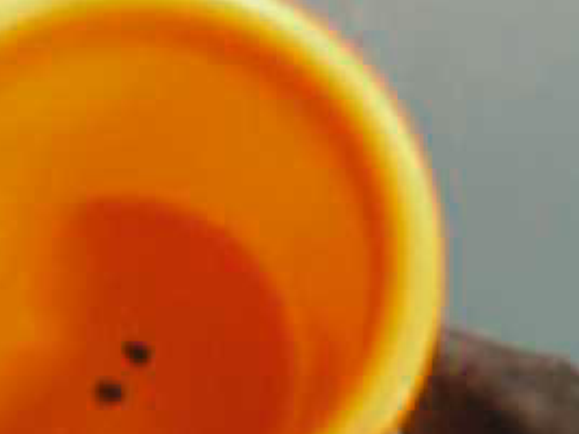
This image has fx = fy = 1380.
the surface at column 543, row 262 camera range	16.7cm.
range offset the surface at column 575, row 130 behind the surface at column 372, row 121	6.9cm.
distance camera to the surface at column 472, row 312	16.5cm.
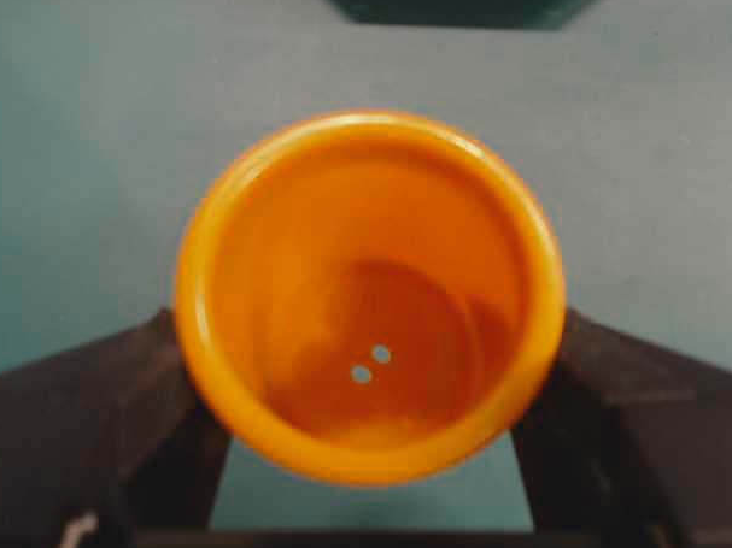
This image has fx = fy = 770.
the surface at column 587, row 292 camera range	18.1cm.
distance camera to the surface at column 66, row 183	18.6cm.
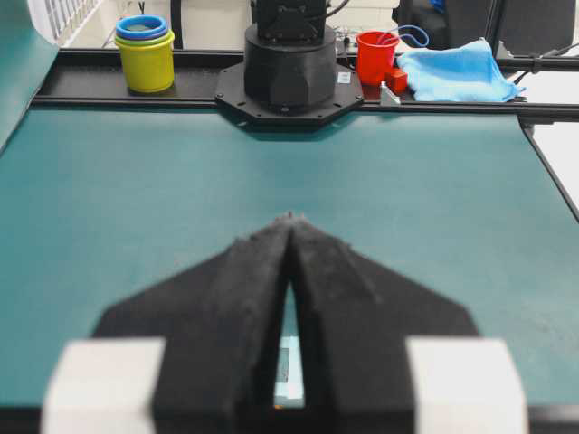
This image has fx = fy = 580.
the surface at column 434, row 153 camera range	60.9cm.
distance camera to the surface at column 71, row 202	53.3cm.
